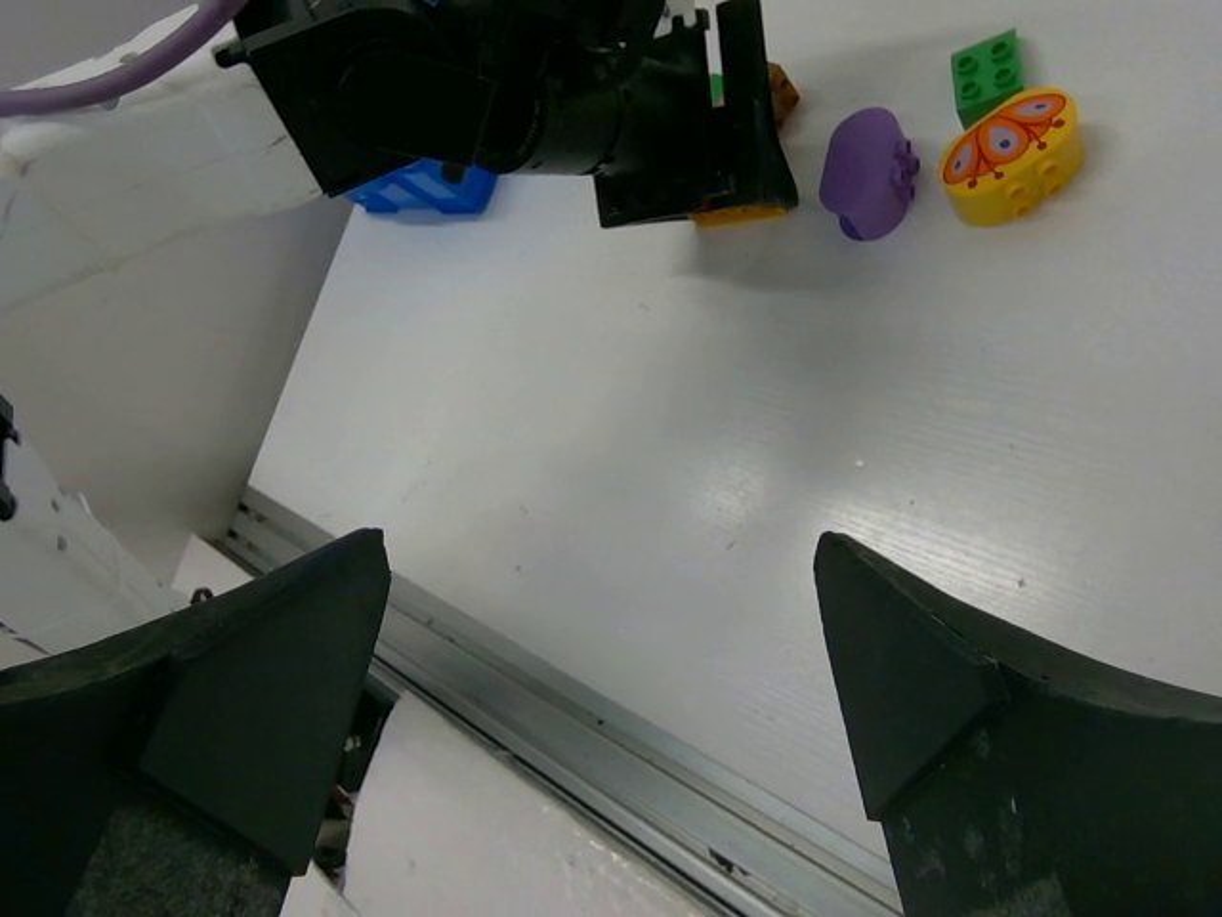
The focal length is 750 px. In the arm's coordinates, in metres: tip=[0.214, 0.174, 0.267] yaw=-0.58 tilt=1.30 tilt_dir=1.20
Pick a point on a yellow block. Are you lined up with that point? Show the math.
Yellow block: pixel (1012, 161)
Where the gripper would land if lowered vertically: (951, 655)
Gap right in the picture ~ 0.068 m
Gap up in the picture ~ 0.217 m
Picture right, in the arm's axes = (cos(yaw), sin(yaw)) = (cos(-0.58), sin(-0.58)) = (0.836, -0.548)
Picture up, in the arm's axes = (-sin(yaw), cos(yaw)) = (0.548, 0.836)
Move = gap right * picture right + gap up * picture up = 0.068 * (0.836, -0.548) + 0.217 * (0.548, 0.836) = (0.176, 0.144) m
Goal = tip + move = (0.214, 0.174) + (0.176, 0.144) = (0.390, 0.318) m
Distance to move = sqrt(0.176**2 + 0.144**2) = 0.227 m
Lined up (within 0.02 m)? 0.227 >= 0.02, so no
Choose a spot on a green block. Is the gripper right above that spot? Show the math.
Green block: pixel (986, 71)
Where the gripper would land if lowered vertically: (951, 655)
Gap right in the picture ~ 0.065 m
Gap up in the picture ~ 0.286 m
Picture right, in the arm's axes = (cos(yaw), sin(yaw)) = (cos(-0.58), sin(-0.58)) = (0.836, -0.548)
Picture up, in the arm's axes = (-sin(yaw), cos(yaw)) = (0.548, 0.836)
Move = gap right * picture right + gap up * picture up = 0.065 * (0.836, -0.548) + 0.286 * (0.548, 0.836) = (0.211, 0.203) m
Goal = tip + move = (0.214, 0.174) + (0.211, 0.203) = (0.425, 0.377) m
Distance to move = sqrt(0.211**2 + 0.203**2) = 0.293 m
Lined up (within 0.02 m)? 0.293 >= 0.02, so no
